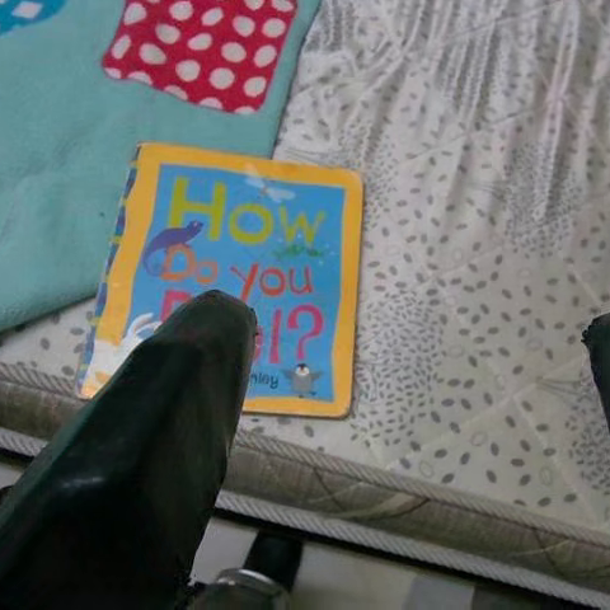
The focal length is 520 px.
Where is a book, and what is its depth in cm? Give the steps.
Position in the image: (231, 273)
Edge pixels: (105, 269), (358, 291)
Apparent span = √((358 − 105)² + (291 − 269)²) = 254 px
Actual span ≈ 17.3 cm
Depth = focal length × actual span ÷ apparent span = 520 × 17.3 ÷ 254 = 35.4 cm
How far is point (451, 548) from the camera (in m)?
0.368
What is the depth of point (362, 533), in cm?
37.6
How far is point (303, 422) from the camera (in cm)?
34.4
